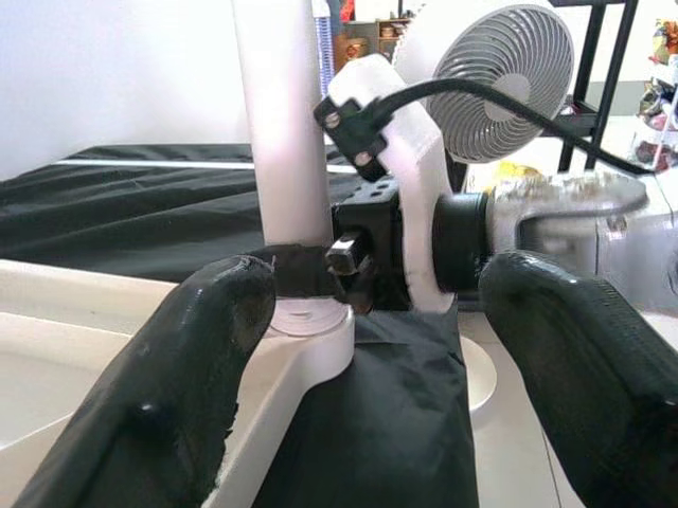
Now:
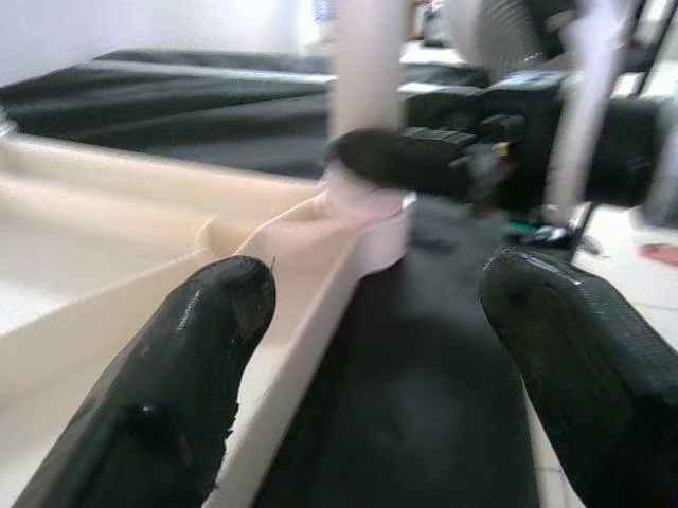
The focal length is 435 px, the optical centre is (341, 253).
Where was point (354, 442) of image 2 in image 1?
out of view
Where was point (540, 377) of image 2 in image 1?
on the gripper
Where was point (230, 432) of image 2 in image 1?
on the gripper
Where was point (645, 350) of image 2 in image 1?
on the gripper
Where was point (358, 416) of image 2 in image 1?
out of view
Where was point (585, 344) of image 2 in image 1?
on the gripper
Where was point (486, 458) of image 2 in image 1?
out of view
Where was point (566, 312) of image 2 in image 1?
on the gripper
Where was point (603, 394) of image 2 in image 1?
on the gripper
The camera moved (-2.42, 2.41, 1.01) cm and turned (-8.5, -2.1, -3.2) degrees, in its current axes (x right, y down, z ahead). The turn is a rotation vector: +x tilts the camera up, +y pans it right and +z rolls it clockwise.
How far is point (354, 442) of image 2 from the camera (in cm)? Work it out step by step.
Same point in image 1: out of view, so can't triangulate
Depth by eye ≈ 17.2 cm
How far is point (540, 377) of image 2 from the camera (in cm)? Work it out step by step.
Same point in image 1: it moves with the camera, so can't triangulate
Depth by eye ≈ 7.8 cm
